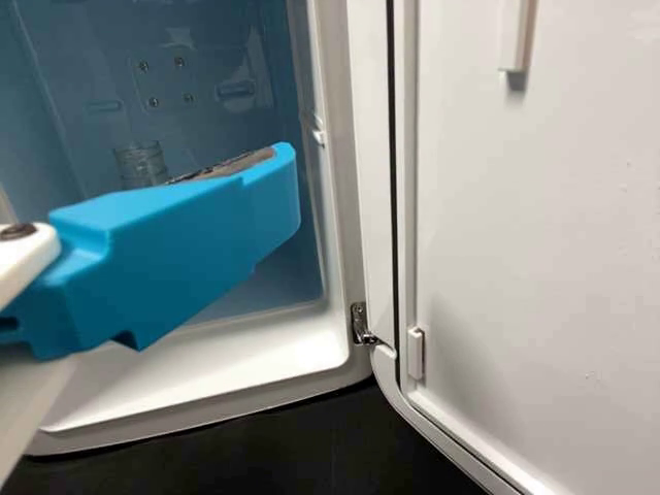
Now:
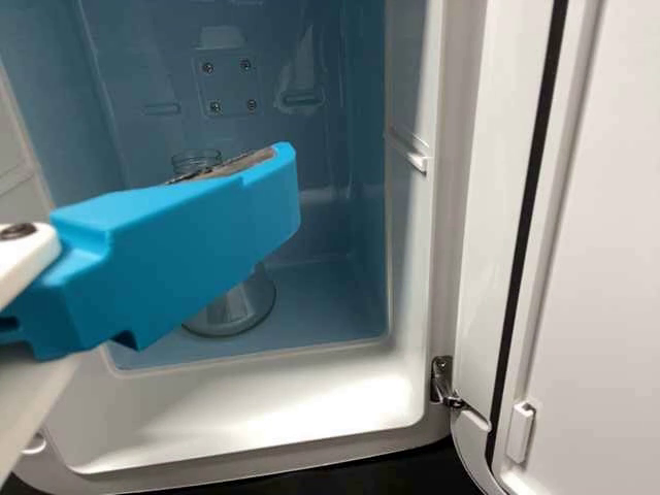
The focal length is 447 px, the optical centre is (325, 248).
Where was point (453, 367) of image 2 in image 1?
[366, 311]
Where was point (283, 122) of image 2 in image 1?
[219, 113]
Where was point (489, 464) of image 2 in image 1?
[399, 386]
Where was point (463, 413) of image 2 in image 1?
[377, 347]
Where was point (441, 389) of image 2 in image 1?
[360, 330]
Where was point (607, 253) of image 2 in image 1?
[447, 194]
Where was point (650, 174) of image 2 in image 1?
[462, 130]
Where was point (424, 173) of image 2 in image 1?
[323, 146]
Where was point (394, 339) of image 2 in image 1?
[328, 300]
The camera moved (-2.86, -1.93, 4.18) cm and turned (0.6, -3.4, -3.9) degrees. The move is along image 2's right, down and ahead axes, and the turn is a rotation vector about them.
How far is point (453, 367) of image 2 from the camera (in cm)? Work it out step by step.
In image 1: (366, 311)
Lens distortion: small
With the camera's turn undone = (366, 311) rotated by (-0.6, 3.4, 3.9) degrees = (388, 320)
Disparity in x = 388 - 453 = -65 px
Pixels from centre = 388 - 325 = 63 px
Depth = (focal length · move right - pixels from centre · move ahead) / disparity = (447 · (-2.86) - 63 · 4.18) / (-65) = (-1278.42 - 263.34) / (-65) = -1541.76 / (-65) = 23.7 cm
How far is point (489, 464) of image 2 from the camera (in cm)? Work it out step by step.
In image 1: (399, 386)
Lens distortion: small
With the camera's turn undone = (399, 386) rotated by (-0.6, 3.4, 3.9) degrees = (417, 398)
Disparity in x = 417 - 489 = -72 px
Pixels from centre = 417 - 325 = 92 px
Depth = (focal length · move right - pixels from centre · move ahead) / disparity = (447 · (-2.86) - 92 · 4.18) / (-72) = (-1278.42 - 384.56) / (-72) = -1662.98 / (-72) = 23.1 cm
